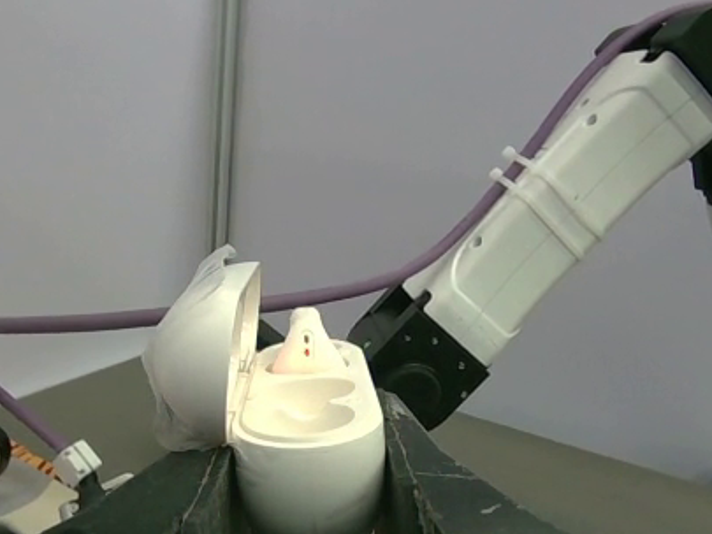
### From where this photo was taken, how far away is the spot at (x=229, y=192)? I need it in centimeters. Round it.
105 centimetres

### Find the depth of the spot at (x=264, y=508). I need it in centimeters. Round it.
10 centimetres

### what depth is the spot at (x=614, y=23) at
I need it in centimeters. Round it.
77 centimetres

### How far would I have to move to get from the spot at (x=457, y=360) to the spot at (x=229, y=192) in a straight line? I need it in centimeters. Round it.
74 centimetres

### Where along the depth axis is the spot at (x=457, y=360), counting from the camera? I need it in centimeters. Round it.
37 centimetres

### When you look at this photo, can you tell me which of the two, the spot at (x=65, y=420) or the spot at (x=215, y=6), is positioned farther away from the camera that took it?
the spot at (x=215, y=6)

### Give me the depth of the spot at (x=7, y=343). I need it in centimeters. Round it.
76 centimetres

